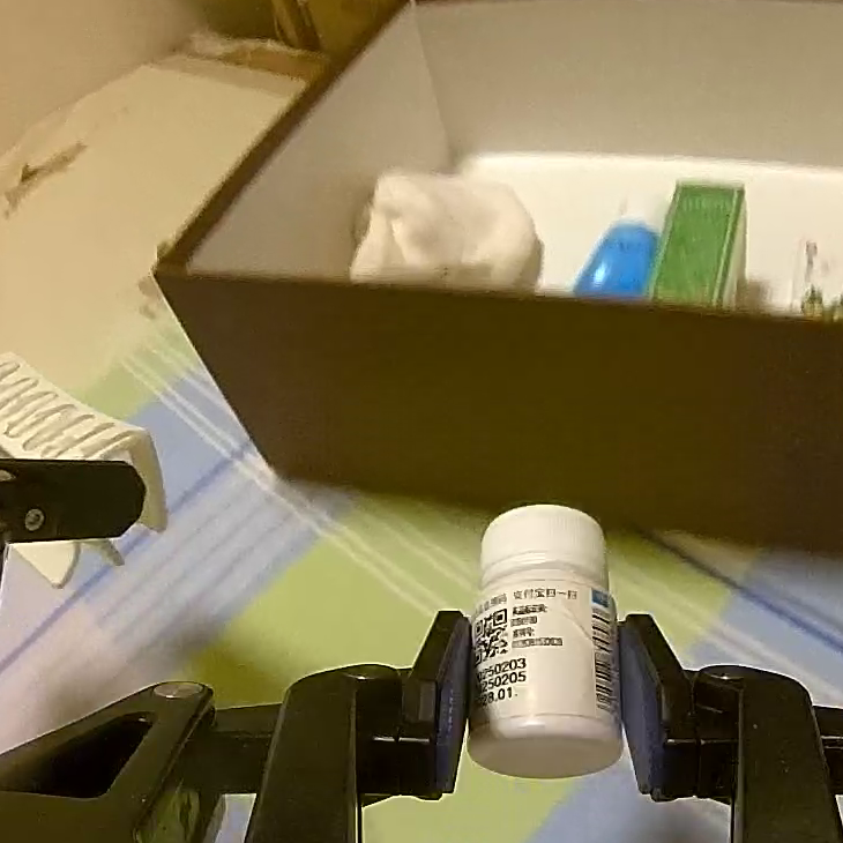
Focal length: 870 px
When the brown cardboard box near (773, 429) is dragged toward the photo's centre, which side of it trails, right or left?
Answer: right
Suppose I mirror this picture across its horizontal axis. Would the brown cardboard box near (773, 429) then appear on the left or right?
Answer: right
